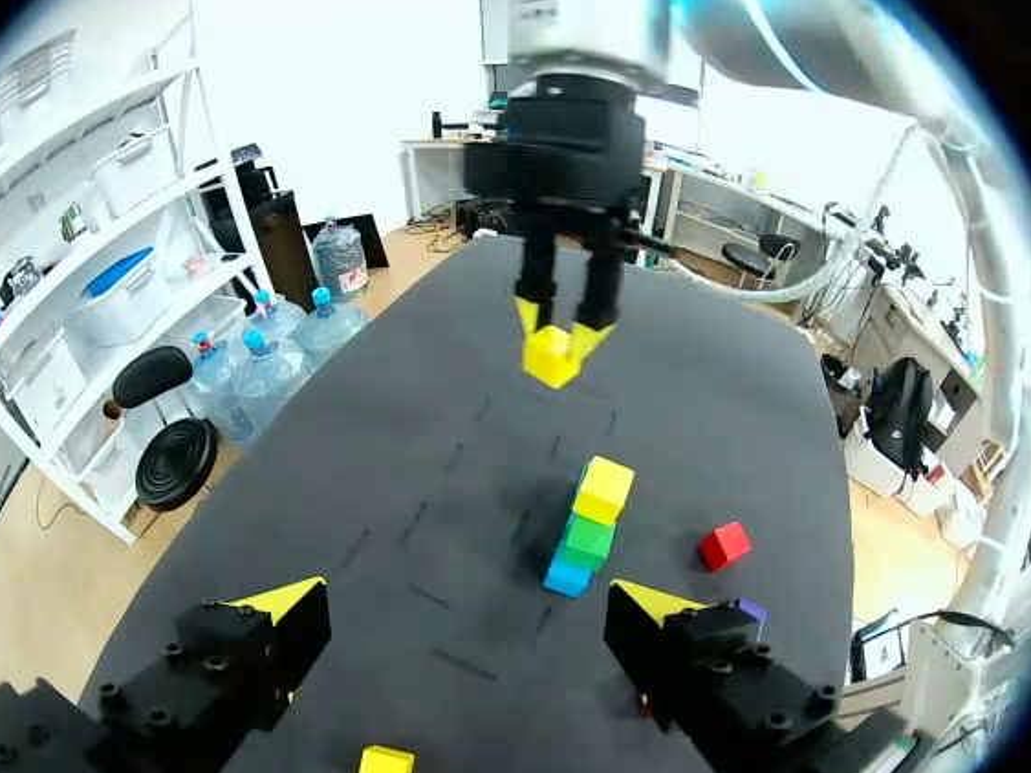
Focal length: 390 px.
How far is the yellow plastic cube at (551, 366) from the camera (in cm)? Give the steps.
Physical span ~ 4.6 cm
Edge pixels: (538, 330), (560, 388)
Span in the image = sqrt((560 - 538)**2 + (388 - 330)**2) = 62 px
Distance = focal length * physical span / span in the image = 390 * 4.6 / 62 = 28.9 cm
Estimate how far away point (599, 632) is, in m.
0.254
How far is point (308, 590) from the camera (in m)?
0.093
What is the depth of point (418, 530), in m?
0.317
